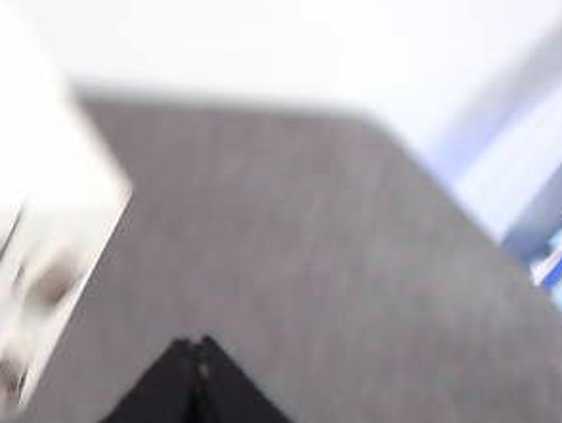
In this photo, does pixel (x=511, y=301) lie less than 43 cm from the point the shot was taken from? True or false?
false

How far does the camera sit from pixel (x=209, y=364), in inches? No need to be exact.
5

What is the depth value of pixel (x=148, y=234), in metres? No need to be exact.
0.80

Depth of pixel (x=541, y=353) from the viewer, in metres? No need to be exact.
0.97

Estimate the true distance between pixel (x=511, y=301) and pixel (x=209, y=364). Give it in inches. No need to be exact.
38

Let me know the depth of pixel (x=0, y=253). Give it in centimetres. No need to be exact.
43

